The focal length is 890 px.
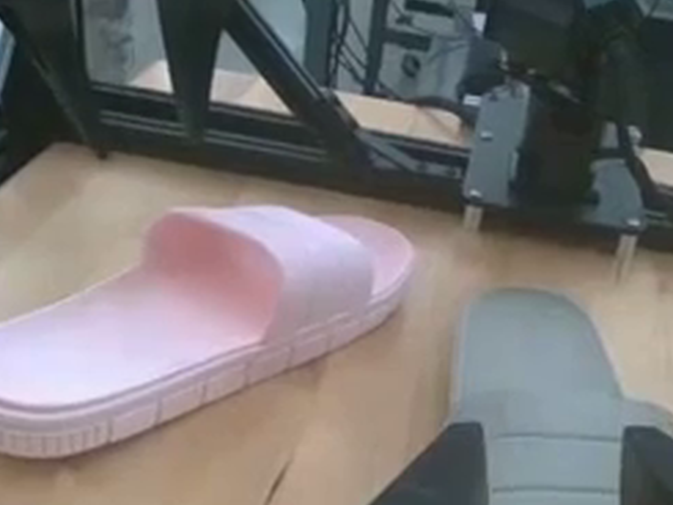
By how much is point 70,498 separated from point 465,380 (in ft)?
0.568

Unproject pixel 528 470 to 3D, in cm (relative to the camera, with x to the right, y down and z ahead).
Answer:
(7.2, 8.2, 32.1)

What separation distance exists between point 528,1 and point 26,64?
33.2 centimetres

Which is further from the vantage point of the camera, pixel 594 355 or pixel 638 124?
pixel 638 124

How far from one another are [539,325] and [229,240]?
0.519ft

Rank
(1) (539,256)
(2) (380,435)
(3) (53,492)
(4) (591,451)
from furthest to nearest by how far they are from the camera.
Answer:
(1) (539,256)
(2) (380,435)
(3) (53,492)
(4) (591,451)

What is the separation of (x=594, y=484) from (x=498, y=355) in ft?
0.325

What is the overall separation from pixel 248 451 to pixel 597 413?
15.8cm

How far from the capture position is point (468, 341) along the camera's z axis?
430mm

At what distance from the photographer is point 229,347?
426 millimetres

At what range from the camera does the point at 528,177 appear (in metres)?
0.605

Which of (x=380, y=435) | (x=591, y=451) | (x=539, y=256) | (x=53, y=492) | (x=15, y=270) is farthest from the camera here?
(x=539, y=256)

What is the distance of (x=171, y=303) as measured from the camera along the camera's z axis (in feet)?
1.476

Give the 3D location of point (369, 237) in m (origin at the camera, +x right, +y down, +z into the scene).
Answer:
(0.021, -0.008, 0.517)

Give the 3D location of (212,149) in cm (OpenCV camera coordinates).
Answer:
(-8.2, -7.0, 64.5)

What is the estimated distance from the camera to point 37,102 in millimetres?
642

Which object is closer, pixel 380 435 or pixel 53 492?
pixel 53 492

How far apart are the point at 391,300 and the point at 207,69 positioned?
165mm

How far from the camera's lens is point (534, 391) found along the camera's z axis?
36.2 cm

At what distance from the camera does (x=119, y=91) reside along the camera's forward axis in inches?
27.31

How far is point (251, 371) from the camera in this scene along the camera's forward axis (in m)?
0.436

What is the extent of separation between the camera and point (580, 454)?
1.068ft

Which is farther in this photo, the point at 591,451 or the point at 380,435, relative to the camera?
the point at 380,435
